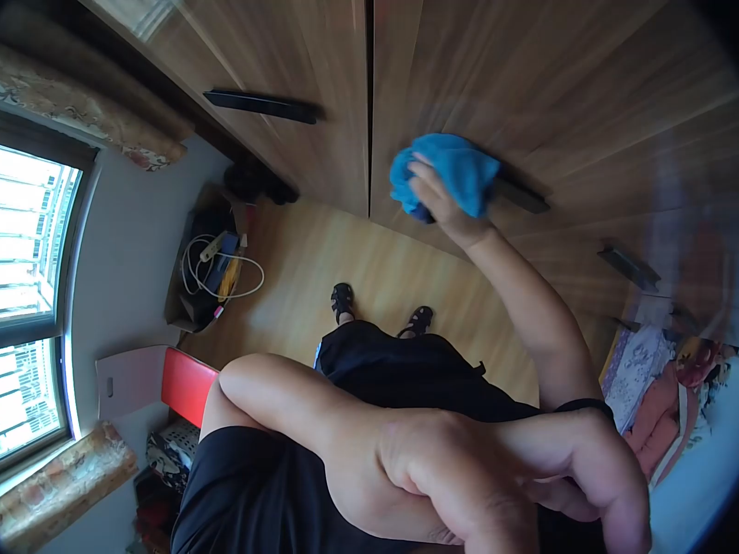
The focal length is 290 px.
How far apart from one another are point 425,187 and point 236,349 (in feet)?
5.008

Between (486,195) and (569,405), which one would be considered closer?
(569,405)

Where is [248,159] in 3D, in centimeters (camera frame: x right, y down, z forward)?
(-63.6, -63.0, 133.3)

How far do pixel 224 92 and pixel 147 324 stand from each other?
1.113 m

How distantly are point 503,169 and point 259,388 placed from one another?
407mm

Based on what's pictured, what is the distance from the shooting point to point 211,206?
1.175 m

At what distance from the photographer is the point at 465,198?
35.1cm

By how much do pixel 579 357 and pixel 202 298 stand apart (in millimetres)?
1416

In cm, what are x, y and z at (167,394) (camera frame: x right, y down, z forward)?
(-101.1, 60.8, 108.9)

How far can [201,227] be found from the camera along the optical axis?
1159mm

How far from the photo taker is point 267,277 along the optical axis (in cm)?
149.6

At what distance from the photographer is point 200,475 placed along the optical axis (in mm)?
173

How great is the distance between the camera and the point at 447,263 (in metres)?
1.519

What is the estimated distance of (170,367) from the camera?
1092mm

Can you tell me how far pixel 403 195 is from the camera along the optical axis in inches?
16.91

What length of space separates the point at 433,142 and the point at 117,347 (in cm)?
126.5

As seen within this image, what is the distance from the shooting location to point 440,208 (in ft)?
1.237

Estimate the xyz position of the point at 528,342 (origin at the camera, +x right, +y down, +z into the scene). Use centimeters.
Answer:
(23.8, 9.7, 37.0)

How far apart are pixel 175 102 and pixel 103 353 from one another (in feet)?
3.421
